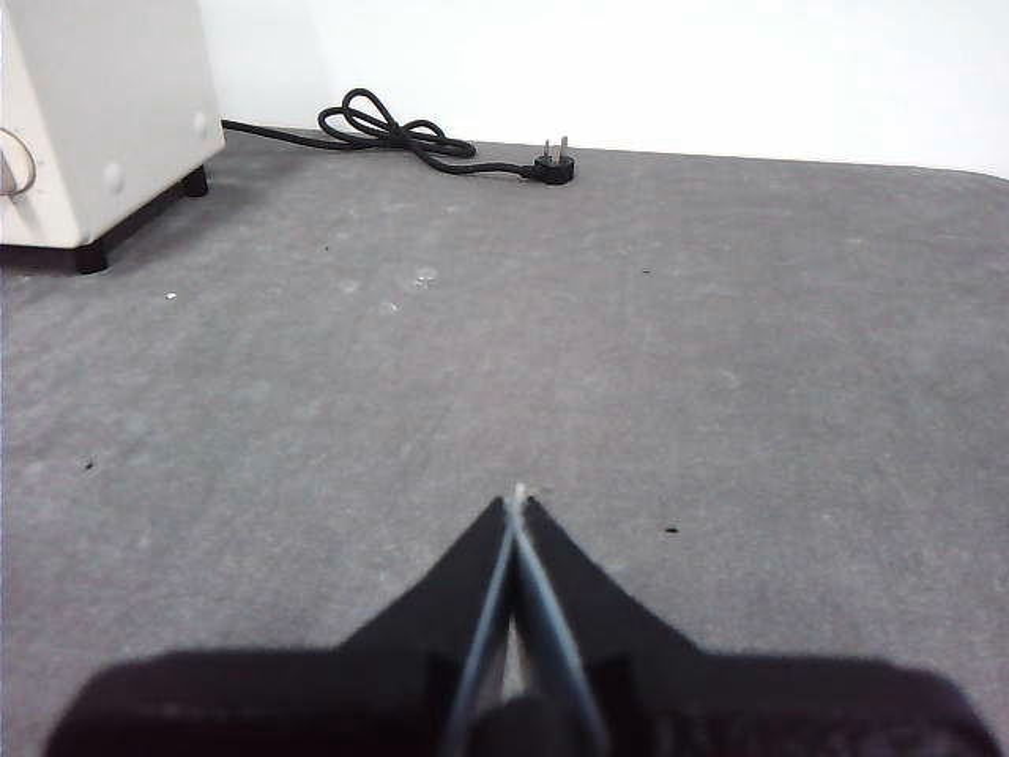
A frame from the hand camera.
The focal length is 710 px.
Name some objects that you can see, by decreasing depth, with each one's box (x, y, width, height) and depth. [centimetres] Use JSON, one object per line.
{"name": "black power cord", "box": [222, 88, 352, 97], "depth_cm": 69.9}
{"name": "white metal appliance", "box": [0, 0, 224, 273], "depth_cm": 43.3}

